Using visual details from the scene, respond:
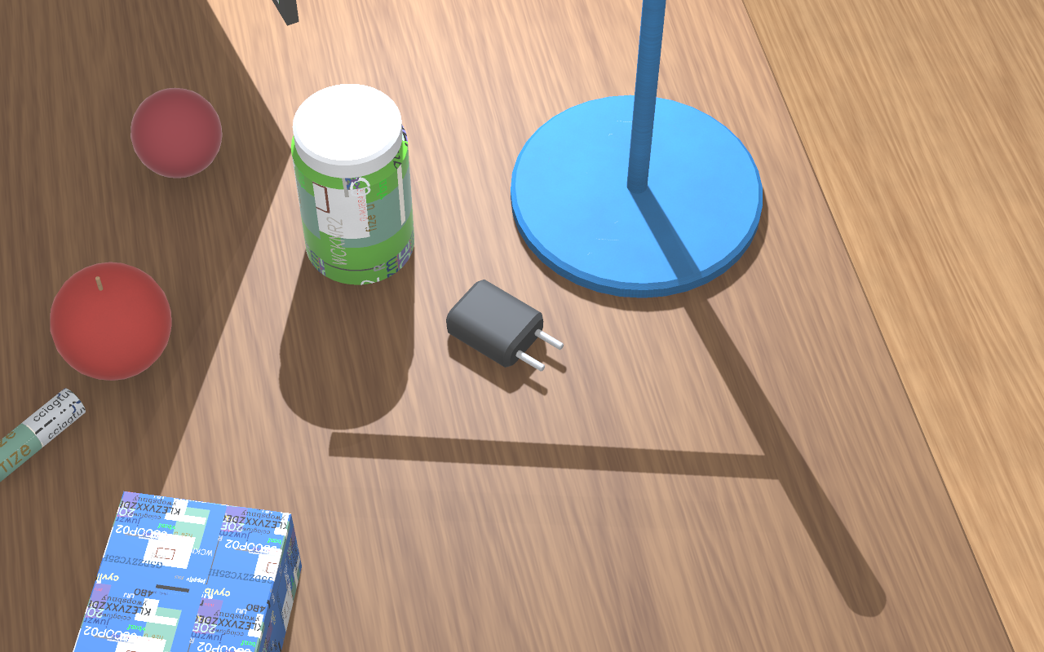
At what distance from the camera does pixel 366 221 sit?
1.028 m

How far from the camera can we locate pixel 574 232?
1.091 metres

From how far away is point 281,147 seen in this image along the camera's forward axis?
1148 mm

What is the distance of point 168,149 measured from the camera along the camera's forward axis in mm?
1091

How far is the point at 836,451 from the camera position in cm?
101.8

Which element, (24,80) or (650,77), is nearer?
(650,77)

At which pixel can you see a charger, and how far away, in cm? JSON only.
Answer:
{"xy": [497, 324], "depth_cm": 104.1}

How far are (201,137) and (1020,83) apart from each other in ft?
4.675

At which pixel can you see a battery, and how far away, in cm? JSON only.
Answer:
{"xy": [38, 430], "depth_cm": 100.3}

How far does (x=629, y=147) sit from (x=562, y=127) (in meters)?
0.046

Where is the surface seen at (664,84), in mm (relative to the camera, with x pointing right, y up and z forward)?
(95, 162, 1182)

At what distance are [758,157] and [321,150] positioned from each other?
0.306 metres

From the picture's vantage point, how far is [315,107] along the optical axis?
1012mm

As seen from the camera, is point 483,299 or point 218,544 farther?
point 483,299

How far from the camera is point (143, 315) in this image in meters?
1.004

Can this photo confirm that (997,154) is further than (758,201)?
Yes

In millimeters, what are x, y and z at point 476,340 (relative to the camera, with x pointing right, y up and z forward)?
(-27, -8, 1041)

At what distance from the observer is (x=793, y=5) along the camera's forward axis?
91.16 inches

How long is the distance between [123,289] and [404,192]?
0.170m
